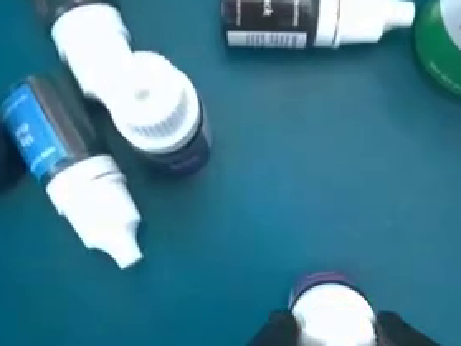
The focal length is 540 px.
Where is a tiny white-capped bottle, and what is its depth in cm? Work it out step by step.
Pixel: (293, 7)
Opposite edges: (222, 8), (415, 8)
Size in pixels = 415 - 222 = 193 px
Physical size: about 4.9 cm
Depth = focal length * physical size / size in pixels = 540 * 4.9 / 193 = 13.7 cm
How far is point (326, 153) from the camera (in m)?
0.145
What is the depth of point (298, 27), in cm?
12.9
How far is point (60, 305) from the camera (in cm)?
14.0
